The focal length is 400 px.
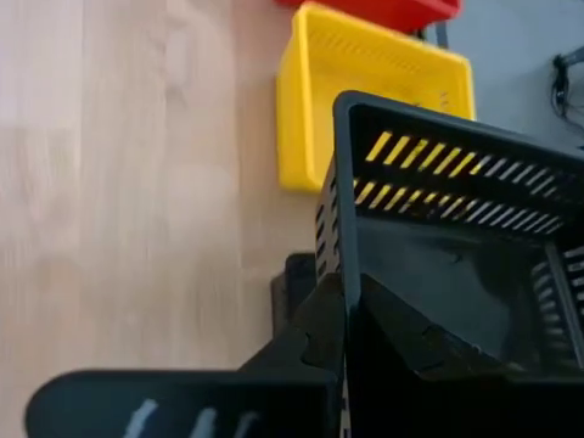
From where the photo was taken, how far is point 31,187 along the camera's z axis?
0.211m

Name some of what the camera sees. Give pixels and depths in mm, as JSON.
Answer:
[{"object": "black basket", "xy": [500, 231], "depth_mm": 182}]

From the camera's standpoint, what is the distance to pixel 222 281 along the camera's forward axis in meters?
0.253

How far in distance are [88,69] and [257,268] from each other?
0.511 feet

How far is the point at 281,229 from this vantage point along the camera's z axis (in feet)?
0.910

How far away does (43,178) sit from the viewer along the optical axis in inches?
8.43

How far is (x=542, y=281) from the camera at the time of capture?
0.597 feet

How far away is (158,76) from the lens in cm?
25.1

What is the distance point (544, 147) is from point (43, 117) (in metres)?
0.241

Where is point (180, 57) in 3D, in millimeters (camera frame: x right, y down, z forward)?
(-72, -105, 260)

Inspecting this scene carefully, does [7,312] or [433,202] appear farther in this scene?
[7,312]

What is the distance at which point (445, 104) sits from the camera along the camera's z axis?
0.308 meters

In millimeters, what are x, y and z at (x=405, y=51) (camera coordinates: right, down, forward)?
(82, -120, 282)

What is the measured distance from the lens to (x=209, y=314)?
246 millimetres

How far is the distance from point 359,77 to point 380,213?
0.582ft

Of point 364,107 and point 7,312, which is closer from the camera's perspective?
point 364,107

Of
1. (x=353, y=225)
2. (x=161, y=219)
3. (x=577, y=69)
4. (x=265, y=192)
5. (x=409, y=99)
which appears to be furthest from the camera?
(x=577, y=69)

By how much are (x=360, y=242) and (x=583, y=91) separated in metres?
3.032
